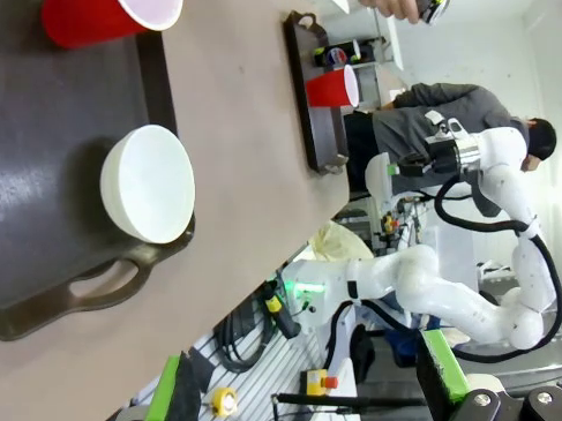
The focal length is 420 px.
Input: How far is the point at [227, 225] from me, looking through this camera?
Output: It's 613 mm away.
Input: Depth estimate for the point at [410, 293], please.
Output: About 977 mm.
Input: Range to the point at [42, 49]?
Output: Close to 316 mm.
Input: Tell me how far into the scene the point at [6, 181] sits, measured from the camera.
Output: About 284 mm from the camera.
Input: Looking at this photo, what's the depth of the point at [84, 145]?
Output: 368 mm.
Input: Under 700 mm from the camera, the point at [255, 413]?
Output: No.
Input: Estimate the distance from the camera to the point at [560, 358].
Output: It's 3661 mm away.
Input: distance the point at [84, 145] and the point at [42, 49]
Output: Somewhere around 102 mm.
